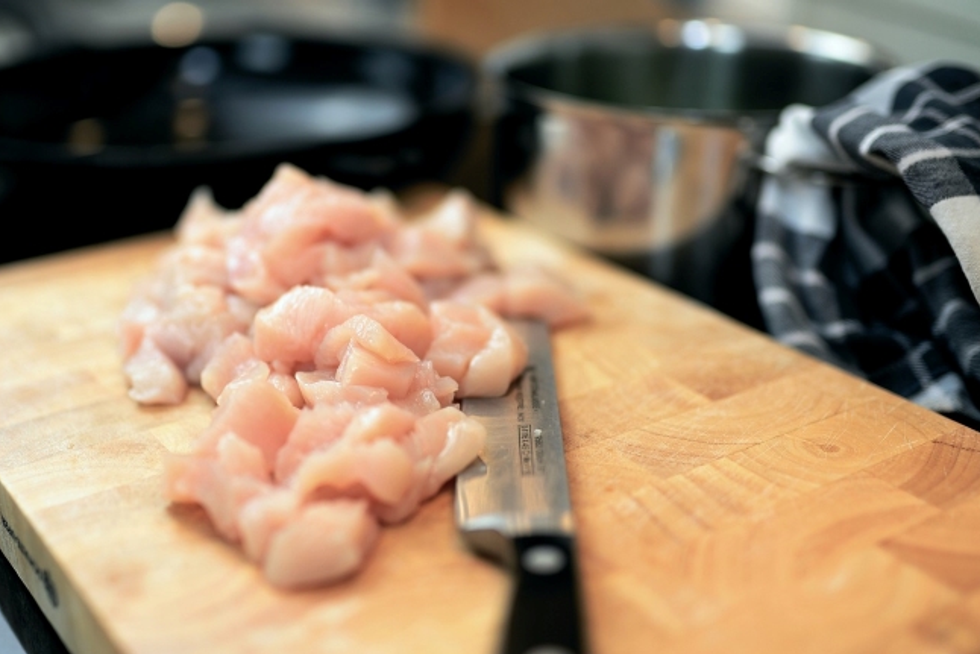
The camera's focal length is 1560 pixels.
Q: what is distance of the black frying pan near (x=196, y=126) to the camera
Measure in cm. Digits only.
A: 87.3
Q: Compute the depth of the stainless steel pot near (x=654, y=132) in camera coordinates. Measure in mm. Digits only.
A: 664
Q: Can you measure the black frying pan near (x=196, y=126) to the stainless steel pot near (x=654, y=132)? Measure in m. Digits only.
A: 0.306
